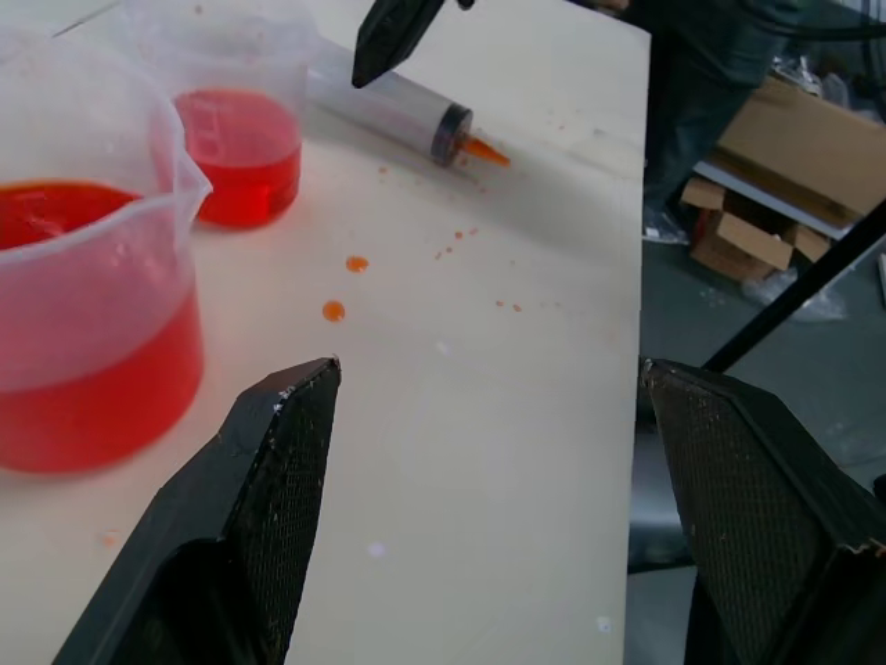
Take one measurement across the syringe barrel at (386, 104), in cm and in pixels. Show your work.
Actual size ~ 3.7 cm
Opposite edges: (374, 131), (400, 76)
Size in the image = sqrt((400 - 374)**2 + (131 - 76)**2) = 61 px
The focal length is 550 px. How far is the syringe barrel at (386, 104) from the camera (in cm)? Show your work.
Distance from the camera = focal length * actual size / size in the image = 550 * 3.7 / 61 = 33.4 cm
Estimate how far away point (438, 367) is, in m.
0.250
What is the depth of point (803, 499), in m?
0.061
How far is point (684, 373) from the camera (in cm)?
8.9
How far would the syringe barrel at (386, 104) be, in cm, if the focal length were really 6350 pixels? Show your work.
Distance from the camera = focal length * actual size / size in the image = 6350 * 3.7 / 61 = 385.2 cm
